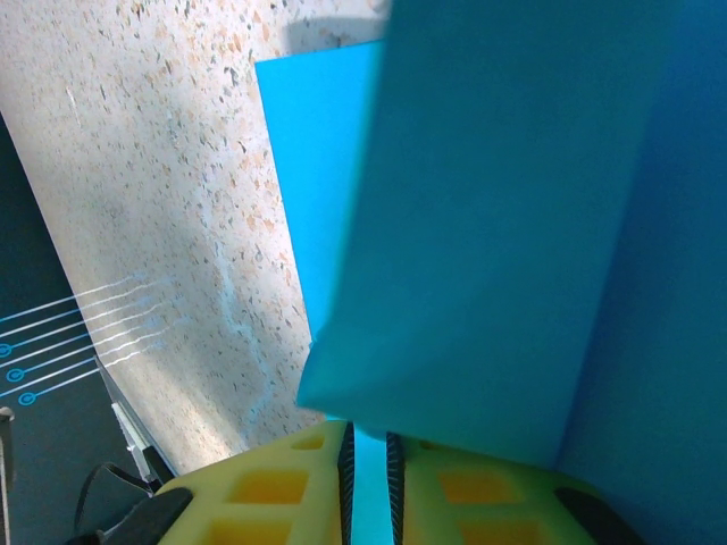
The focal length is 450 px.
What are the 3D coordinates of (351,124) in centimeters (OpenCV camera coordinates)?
(-0.2, -2.3, 6.7)

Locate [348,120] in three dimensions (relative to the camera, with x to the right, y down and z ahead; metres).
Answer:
(-0.003, -0.024, 0.068)

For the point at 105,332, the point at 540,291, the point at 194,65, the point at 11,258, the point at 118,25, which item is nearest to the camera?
the point at 540,291

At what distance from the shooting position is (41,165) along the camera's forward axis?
36.6 centimetres

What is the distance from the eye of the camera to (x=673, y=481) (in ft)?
0.18

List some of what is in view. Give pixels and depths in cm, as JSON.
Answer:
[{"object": "thin teal-blue folded paper sheet", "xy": [489, 227], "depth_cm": 5.6}]

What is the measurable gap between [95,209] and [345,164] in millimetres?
244

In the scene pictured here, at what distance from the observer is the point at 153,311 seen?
23.5cm

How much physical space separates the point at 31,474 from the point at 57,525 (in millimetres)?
93

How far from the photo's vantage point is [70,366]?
58.5 cm

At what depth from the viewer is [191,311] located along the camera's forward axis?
0.18 m

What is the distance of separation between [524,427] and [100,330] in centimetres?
48.6

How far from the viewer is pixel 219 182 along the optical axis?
0.12 m

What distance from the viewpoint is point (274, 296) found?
11.9cm

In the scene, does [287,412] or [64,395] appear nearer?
[287,412]

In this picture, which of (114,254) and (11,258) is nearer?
(114,254)

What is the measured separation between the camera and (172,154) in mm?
139

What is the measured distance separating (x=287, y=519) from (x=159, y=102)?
0.12 metres
